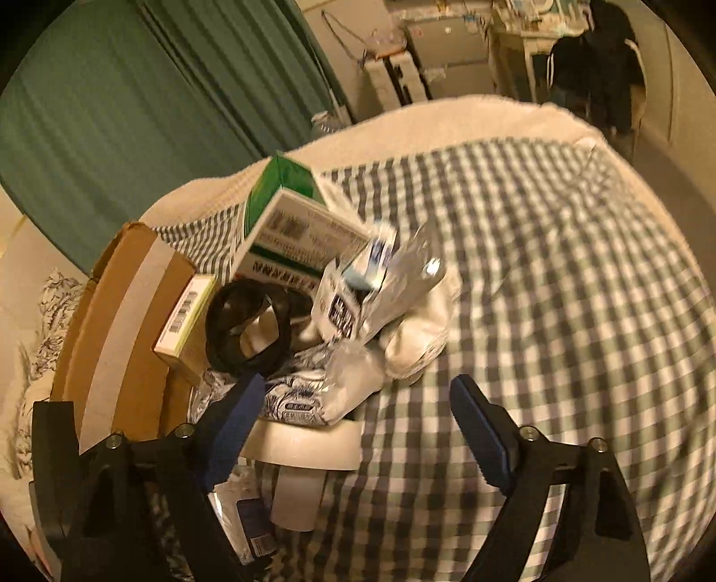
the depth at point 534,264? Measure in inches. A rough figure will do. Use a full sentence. The range from the camera to point 534,264 is 7 inches.
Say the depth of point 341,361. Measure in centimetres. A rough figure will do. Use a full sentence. The distance from the camera to point 341,361 is 15 centimetres.
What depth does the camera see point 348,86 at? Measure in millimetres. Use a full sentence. From the viewpoint of this photo, point 348,86 is 1488 millimetres away.
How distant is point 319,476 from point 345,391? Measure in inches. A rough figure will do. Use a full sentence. The straight-line distance between point 345,391 and point 319,476 is 3 inches.
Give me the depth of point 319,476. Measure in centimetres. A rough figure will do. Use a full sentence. From the viewpoint of this photo, point 319,476 is 15 centimetres away.
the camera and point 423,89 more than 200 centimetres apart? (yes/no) No
